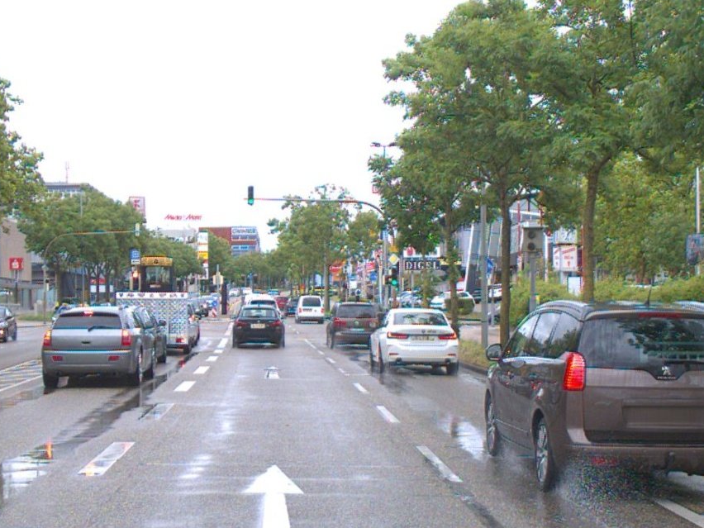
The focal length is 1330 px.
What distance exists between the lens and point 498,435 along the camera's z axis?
14.3 meters

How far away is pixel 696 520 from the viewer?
32.6ft

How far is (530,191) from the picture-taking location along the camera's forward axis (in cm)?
3473

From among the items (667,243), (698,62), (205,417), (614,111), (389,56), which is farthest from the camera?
(667,243)

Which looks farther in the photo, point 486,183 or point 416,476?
point 486,183

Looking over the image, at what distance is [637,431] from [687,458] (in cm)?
44

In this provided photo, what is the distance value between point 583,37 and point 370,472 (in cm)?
1376

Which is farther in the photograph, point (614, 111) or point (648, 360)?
point (614, 111)

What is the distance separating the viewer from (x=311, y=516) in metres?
9.84

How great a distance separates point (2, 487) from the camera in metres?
11.2

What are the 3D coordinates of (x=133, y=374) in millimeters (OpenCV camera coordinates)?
(-4127, 1989, 25030)

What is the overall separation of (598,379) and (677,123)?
7.23 meters

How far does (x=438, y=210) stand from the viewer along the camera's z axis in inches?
1960

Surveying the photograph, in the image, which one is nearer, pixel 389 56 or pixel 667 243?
pixel 389 56

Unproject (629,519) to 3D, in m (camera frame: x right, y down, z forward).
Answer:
(2.04, 1.79, 9.87)

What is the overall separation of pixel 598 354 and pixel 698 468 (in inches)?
46.1

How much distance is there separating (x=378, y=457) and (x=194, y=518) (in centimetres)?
436

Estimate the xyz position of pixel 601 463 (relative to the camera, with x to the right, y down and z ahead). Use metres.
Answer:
(1.98, 1.51, 10.60)

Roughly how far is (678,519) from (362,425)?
762 cm

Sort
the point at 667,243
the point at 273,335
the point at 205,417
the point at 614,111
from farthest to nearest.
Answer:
the point at 667,243 → the point at 273,335 → the point at 614,111 → the point at 205,417

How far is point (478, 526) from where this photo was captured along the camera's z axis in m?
9.50

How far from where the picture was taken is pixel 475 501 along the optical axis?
10.9 metres

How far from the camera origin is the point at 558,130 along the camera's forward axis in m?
23.7
